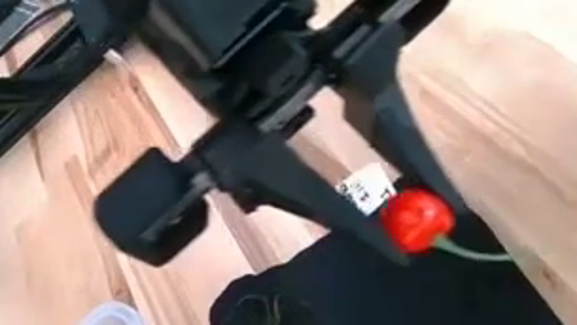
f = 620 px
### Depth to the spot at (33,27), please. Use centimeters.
70.7 cm

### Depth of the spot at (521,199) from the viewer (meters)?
0.343 m

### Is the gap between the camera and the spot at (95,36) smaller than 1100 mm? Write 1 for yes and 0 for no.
1

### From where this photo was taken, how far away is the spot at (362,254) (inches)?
14.0 in

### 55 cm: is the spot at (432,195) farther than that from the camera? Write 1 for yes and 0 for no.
0

